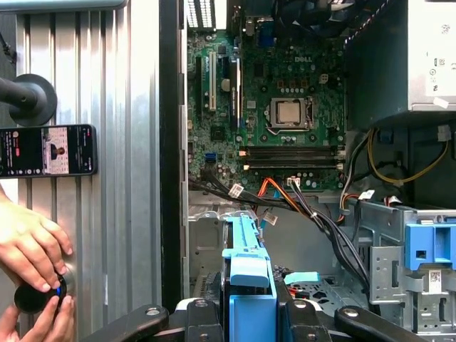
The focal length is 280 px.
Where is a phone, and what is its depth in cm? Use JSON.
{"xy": [50, 151], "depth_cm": 43.2}
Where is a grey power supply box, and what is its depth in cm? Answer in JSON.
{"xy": [401, 60], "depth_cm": 30.2}
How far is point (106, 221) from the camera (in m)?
0.447
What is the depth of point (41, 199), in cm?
44.5
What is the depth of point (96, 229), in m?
0.447
